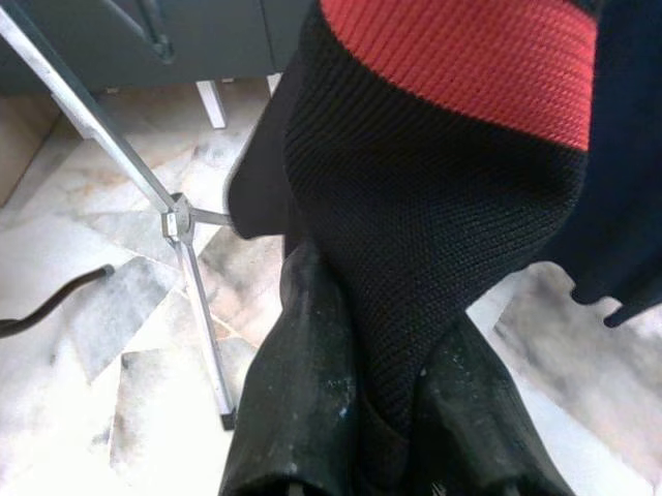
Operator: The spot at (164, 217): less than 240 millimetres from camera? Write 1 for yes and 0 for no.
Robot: 0
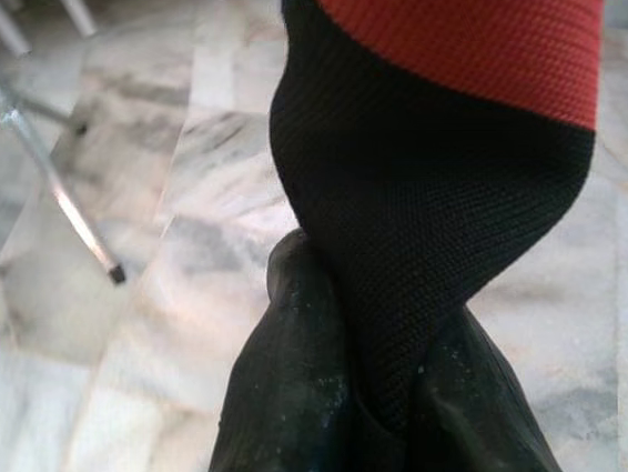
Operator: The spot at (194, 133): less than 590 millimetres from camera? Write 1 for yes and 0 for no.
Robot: 0
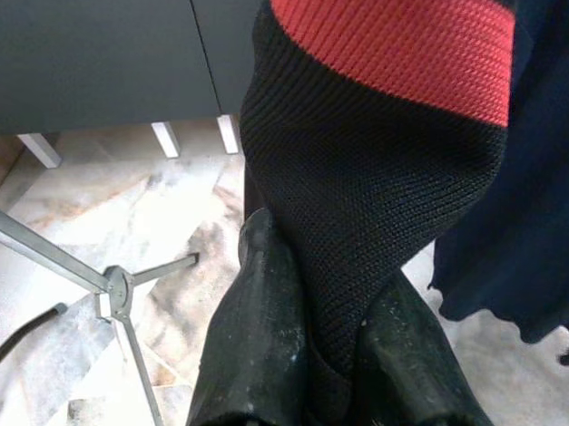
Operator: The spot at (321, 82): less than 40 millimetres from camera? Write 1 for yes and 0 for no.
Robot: 0
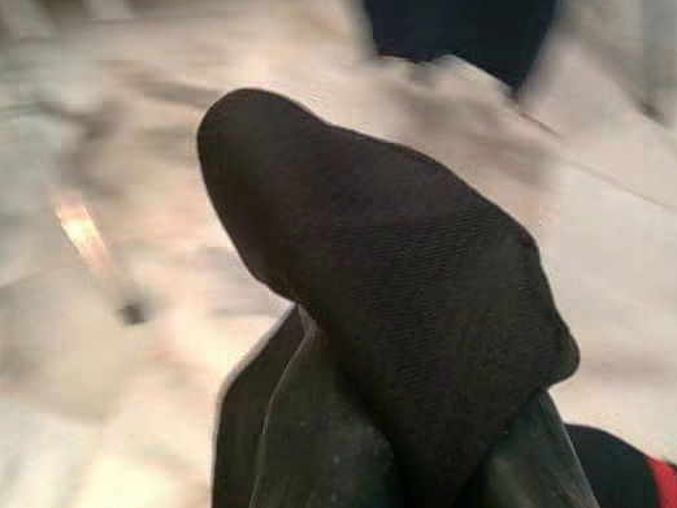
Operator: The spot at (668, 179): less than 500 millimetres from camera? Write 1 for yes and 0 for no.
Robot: 0
